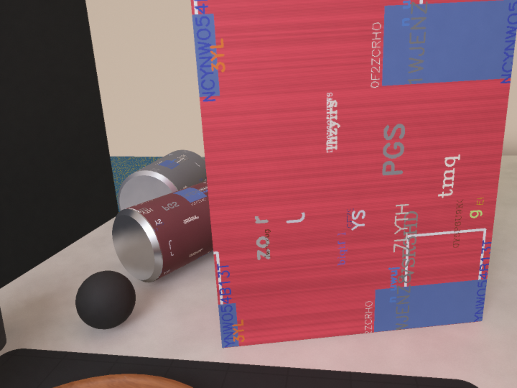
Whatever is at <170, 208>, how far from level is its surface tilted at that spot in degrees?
30
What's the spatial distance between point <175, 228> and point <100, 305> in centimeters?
9.0
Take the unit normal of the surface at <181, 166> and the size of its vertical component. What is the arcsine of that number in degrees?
56
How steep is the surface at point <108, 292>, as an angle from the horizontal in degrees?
49
